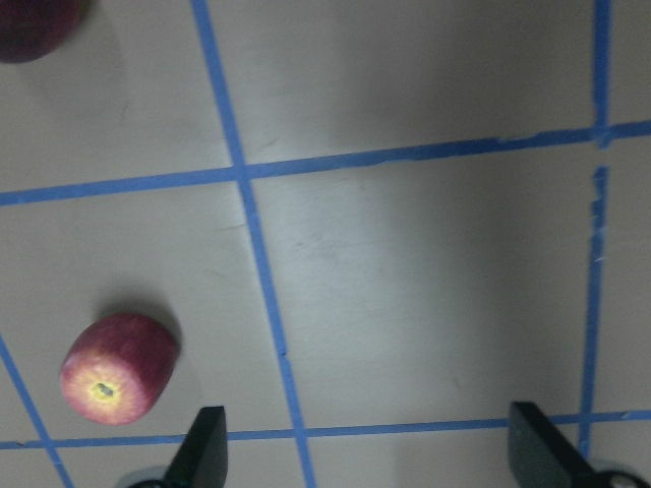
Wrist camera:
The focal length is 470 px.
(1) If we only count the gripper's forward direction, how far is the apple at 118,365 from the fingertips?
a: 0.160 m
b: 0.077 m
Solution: a: 0.160 m
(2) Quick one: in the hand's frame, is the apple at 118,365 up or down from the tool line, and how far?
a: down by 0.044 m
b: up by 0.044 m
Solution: a: down by 0.044 m
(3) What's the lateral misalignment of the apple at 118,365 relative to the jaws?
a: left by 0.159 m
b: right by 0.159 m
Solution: a: left by 0.159 m
